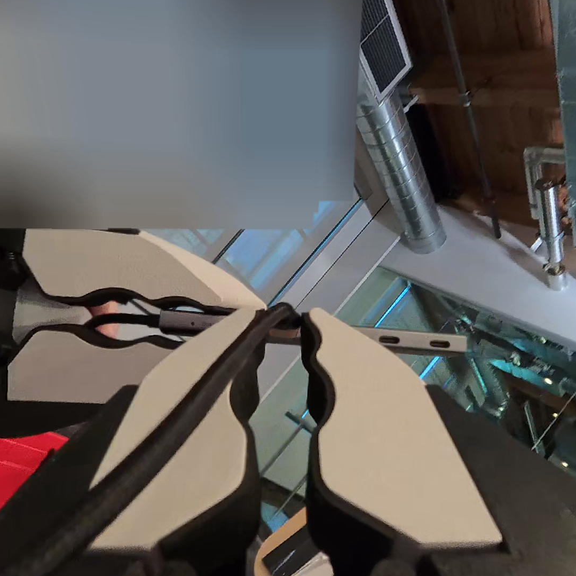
<question>I'd like to know which is nearer the camera: the spot at [506, 21] or the spot at [281, 354]. Answer in a sentence.</question>
<answer>Looking at the spot at [506, 21] and the spot at [281, 354], what sits nearer the lens is the spot at [506, 21].</answer>
<question>I'd like to know which is nearer the camera: the spot at [519, 172] or the spot at [78, 541]. Answer in a sentence.</question>
<answer>Looking at the spot at [519, 172] and the spot at [78, 541], what sits nearer the lens is the spot at [78, 541].</answer>
<question>I'd like to know which is nearer the camera: the spot at [303, 520] or the spot at [85, 272]. Answer in a sentence.</question>
<answer>Looking at the spot at [303, 520] and the spot at [85, 272], what sits nearer the lens is the spot at [85, 272].</answer>
<question>If I'm looking through this camera, how far away is the spot at [117, 455]? Answer in a sentence.</question>
<answer>Seen from the camera, the spot at [117, 455] lies at a depth of 0.076 m.</answer>
